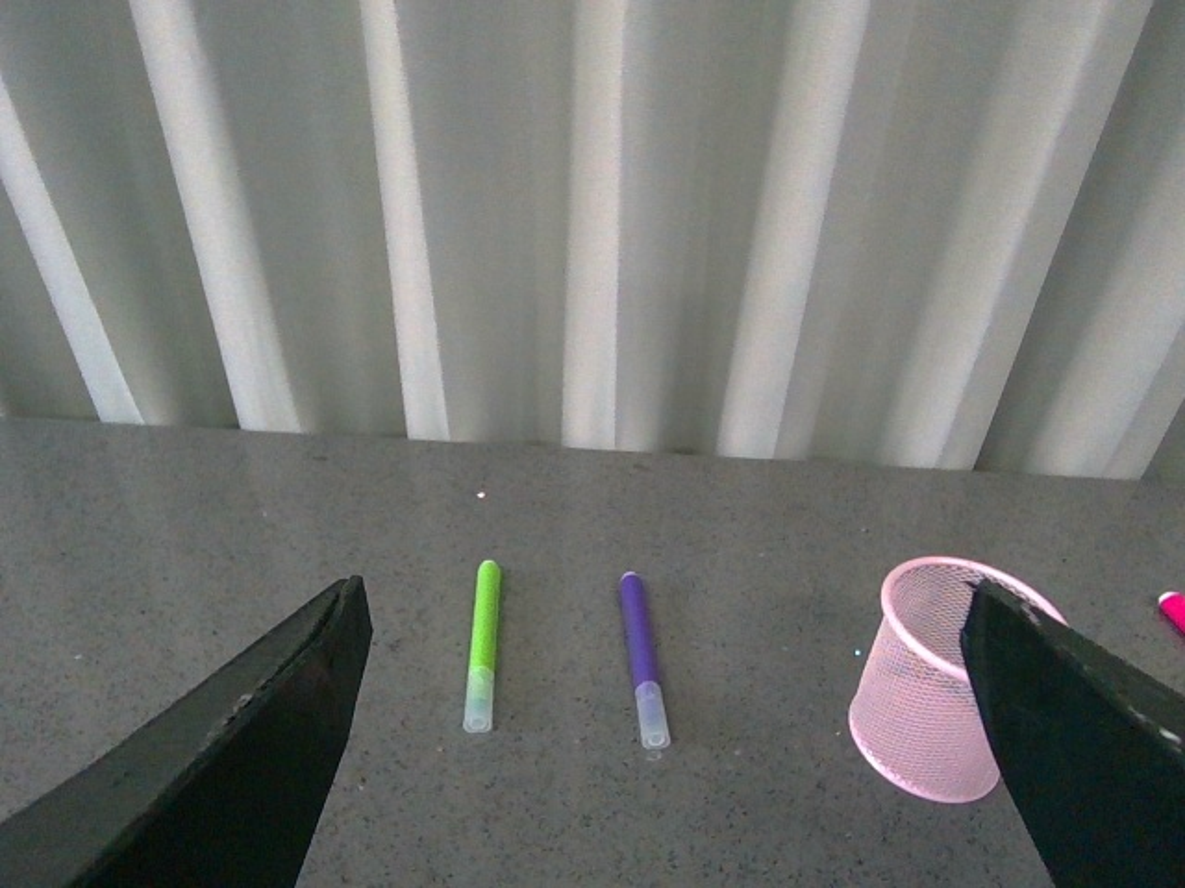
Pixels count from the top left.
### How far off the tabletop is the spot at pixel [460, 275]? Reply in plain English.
It's 15.9 cm up.

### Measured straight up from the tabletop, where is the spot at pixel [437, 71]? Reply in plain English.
It's 30.8 cm up.

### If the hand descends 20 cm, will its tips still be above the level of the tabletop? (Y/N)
Y.

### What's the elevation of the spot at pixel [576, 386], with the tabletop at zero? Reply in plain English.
Its height is 6.2 cm.

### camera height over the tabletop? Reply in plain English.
The camera is at 34.8 cm.

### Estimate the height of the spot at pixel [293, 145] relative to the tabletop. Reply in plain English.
It's 24.9 cm up.

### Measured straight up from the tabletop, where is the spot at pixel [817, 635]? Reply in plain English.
Its height is 0.0 cm.

